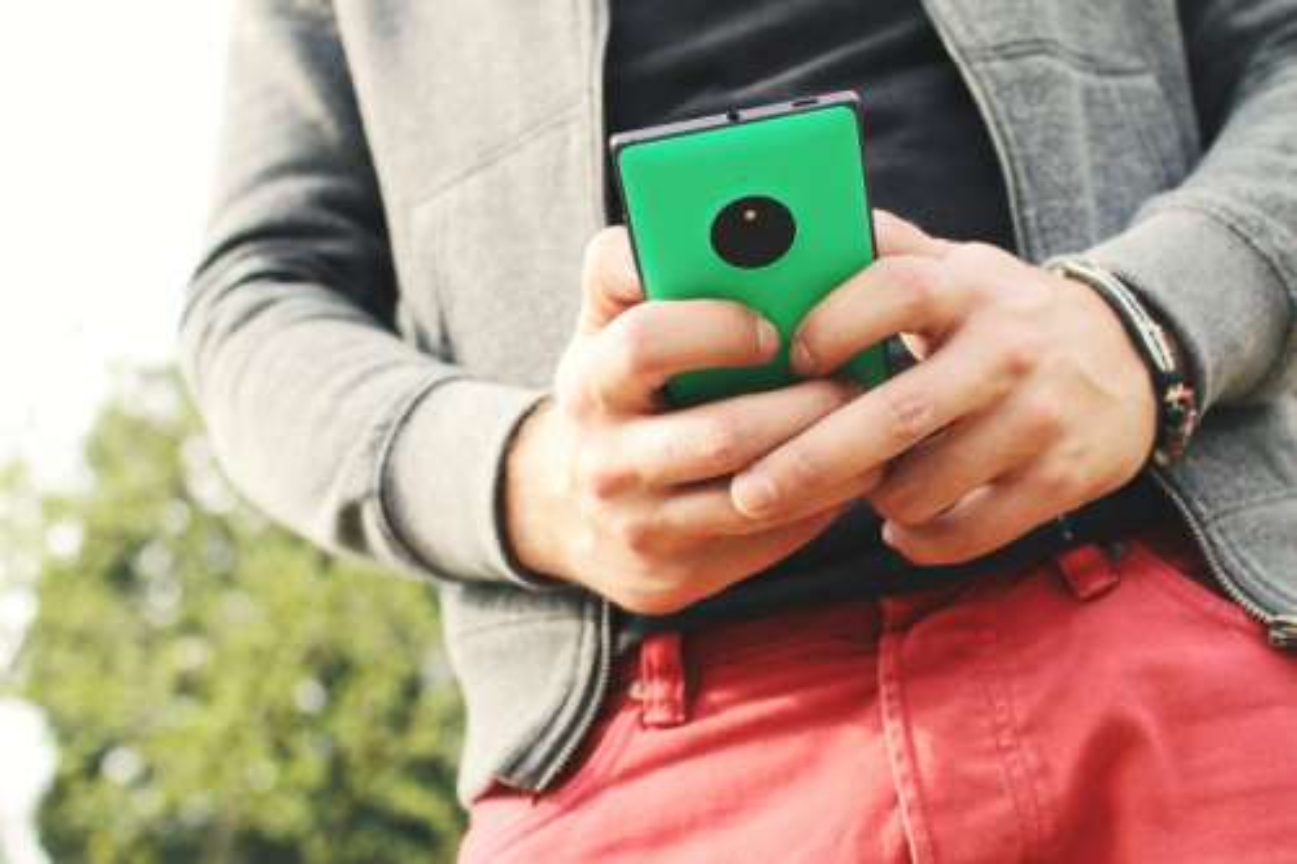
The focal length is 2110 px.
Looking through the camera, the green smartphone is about 24.6 inches away.
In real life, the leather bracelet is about 2.7 inches long.
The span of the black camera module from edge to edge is 1.0 inches.
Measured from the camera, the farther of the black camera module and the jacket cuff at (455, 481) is the jacket cuff.
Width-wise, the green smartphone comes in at 2.8 inches.
